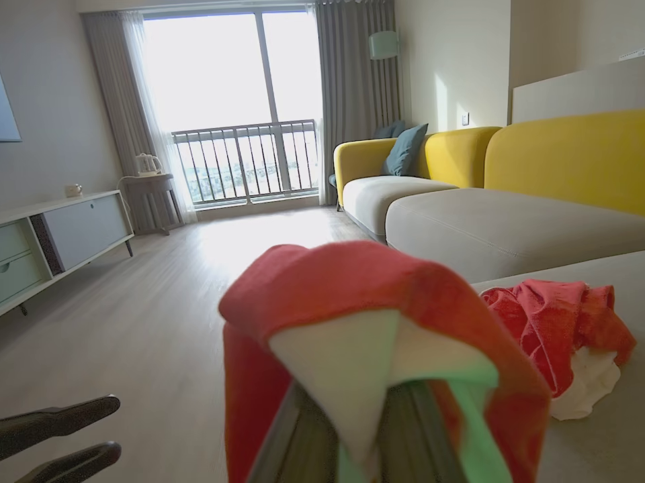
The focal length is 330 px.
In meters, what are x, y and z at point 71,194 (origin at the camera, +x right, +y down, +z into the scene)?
(-1.542, -0.289, 2.167)

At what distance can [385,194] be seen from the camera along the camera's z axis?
6.016ft

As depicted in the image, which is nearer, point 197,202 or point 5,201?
point 5,201

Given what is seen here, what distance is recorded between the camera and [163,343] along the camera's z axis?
4.218 ft

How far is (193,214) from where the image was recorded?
3.490 meters

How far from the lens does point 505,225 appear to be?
0.924 metres

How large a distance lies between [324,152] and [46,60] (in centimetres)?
227.9

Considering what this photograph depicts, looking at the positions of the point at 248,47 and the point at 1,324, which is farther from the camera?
the point at 248,47

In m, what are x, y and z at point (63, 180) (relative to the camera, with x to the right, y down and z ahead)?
(-1.731, -0.413, 2.355)

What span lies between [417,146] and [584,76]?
46.23 inches

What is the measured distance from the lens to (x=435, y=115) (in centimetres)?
274.3

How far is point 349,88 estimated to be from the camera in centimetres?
342.2

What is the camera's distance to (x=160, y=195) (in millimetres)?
3102

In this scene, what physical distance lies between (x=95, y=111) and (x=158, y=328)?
238.7 centimetres

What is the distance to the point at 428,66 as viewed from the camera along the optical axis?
8.949ft

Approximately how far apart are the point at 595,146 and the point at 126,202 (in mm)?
3295

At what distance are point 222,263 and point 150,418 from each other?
1.269 metres

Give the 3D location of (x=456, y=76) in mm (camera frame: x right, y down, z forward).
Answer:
(980, -1216, 2319)

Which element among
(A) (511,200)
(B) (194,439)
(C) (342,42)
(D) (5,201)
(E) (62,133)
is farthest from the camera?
(C) (342,42)

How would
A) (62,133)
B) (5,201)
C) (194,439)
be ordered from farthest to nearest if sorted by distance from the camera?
1. (62,133)
2. (5,201)
3. (194,439)

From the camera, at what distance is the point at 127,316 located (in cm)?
155.8

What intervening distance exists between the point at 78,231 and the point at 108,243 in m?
0.296

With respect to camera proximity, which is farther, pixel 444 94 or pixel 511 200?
pixel 444 94
